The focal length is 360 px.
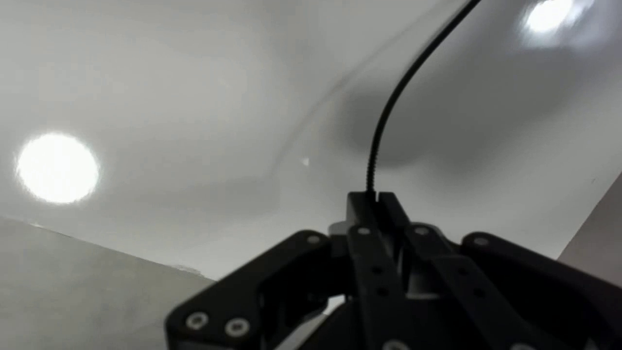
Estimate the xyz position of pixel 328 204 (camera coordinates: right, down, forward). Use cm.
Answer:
(1.1, 1.7, 22.3)

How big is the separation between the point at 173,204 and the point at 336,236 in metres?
0.114

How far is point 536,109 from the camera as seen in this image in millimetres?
226

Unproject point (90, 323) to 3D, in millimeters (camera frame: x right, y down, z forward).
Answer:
(-131, 87, 211)

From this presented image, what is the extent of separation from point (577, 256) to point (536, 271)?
0.224 m

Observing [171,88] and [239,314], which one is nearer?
[239,314]

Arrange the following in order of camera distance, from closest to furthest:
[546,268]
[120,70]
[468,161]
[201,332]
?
[201,332] < [546,268] < [120,70] < [468,161]

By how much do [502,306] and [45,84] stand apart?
0.213m

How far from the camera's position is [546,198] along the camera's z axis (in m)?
0.251

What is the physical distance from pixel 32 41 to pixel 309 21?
134 millimetres

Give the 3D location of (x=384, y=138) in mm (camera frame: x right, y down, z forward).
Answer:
(44, -23, 215)

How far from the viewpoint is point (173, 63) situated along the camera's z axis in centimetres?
18.3

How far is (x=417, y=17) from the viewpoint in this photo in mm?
196

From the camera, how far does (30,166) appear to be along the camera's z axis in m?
0.185

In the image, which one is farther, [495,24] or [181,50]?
[495,24]

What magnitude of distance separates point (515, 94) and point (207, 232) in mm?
206

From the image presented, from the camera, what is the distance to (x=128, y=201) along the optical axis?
0.654ft

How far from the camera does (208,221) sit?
0.212 m

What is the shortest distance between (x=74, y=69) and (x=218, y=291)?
0.150 meters

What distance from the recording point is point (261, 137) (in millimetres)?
203

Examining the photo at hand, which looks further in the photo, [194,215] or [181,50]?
[194,215]

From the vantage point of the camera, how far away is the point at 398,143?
218 mm

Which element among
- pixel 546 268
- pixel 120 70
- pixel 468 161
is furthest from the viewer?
pixel 468 161
